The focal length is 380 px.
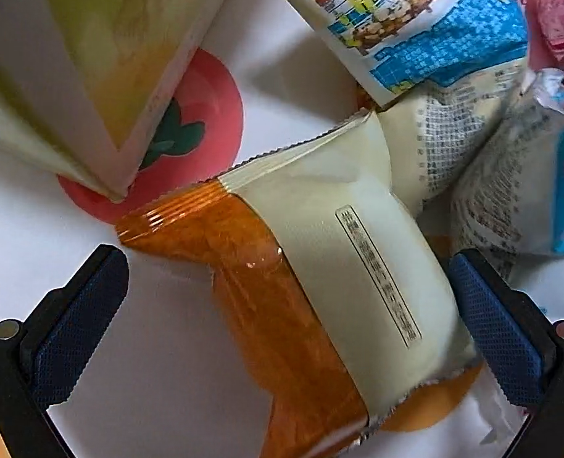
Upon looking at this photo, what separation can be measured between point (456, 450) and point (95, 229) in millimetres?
176

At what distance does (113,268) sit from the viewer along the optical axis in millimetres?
97

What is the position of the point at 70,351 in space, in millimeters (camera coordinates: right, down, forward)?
(-49, 32, 77)

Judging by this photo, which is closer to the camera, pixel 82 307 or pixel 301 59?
pixel 82 307

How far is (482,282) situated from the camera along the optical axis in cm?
8.8

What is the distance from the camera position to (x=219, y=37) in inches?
5.32

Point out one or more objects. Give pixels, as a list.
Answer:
- printed bag (413, 12)
- orange-and-cream packet (321, 290)

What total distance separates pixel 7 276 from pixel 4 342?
6.2cm

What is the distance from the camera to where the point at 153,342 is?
12.1 centimetres

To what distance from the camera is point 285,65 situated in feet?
0.460

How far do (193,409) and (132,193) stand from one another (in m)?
0.079

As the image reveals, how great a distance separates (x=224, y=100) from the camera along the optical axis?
133mm

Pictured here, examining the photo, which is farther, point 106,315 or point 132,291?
point 132,291

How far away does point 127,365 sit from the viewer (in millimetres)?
118

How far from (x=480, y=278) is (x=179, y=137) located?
0.349 ft

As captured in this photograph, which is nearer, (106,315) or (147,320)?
(106,315)

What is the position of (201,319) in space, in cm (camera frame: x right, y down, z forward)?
(-2.7, 3.2, 12.6)

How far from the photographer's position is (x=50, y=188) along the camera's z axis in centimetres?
11.7
